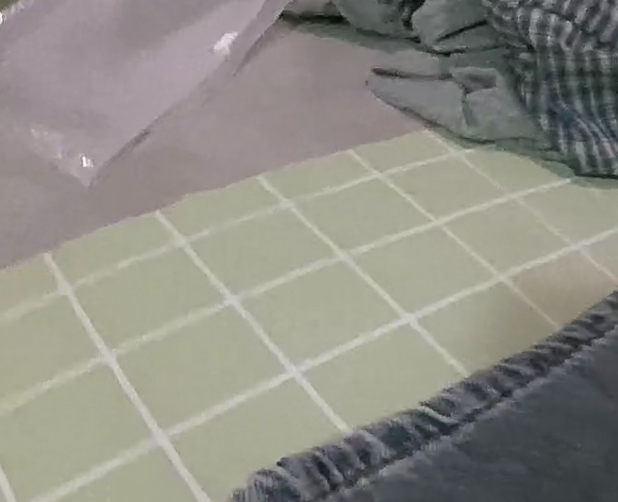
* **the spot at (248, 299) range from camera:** 245 mm
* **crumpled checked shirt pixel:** (591, 40)
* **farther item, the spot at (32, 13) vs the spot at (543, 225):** the spot at (32, 13)
